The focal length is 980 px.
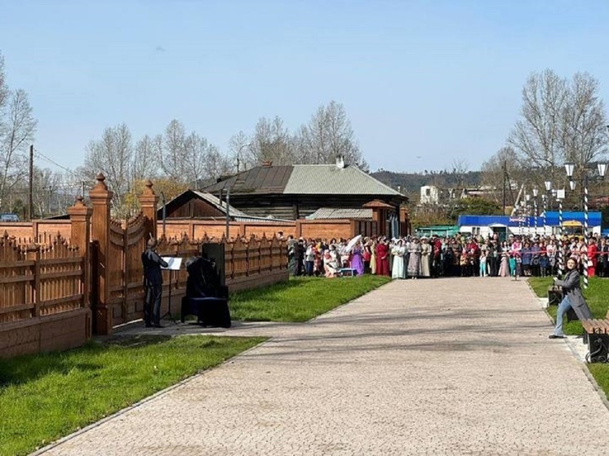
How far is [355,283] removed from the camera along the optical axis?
34.0m

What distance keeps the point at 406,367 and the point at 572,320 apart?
7.02 metres

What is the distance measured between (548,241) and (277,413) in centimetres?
3286

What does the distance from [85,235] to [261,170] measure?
55.5 m

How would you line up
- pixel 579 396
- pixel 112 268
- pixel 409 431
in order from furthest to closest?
pixel 112 268
pixel 579 396
pixel 409 431

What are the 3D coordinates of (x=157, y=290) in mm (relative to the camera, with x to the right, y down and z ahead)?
(-2839, 1218, 19016)

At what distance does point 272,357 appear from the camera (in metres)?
14.4

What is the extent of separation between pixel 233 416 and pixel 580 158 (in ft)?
239

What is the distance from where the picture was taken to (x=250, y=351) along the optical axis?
600 inches

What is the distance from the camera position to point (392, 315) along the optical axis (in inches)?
873

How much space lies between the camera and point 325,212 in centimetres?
6400

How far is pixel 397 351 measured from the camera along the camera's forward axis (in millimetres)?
15227

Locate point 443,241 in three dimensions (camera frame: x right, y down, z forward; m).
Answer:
(6.27, 0.59, 44.19)

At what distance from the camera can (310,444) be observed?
27.9 feet

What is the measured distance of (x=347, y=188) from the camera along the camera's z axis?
67.8 metres

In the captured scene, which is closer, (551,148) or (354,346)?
(354,346)

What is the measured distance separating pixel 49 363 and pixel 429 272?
2929 cm

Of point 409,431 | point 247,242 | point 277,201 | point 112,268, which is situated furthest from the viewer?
point 277,201

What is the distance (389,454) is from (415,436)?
33.0 inches

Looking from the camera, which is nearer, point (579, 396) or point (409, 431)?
point (409, 431)

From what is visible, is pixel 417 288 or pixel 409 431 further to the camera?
pixel 417 288

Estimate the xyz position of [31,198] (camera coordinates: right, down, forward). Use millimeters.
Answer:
(-19025, -2048, 68375)

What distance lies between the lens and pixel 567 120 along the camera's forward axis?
79.3 m
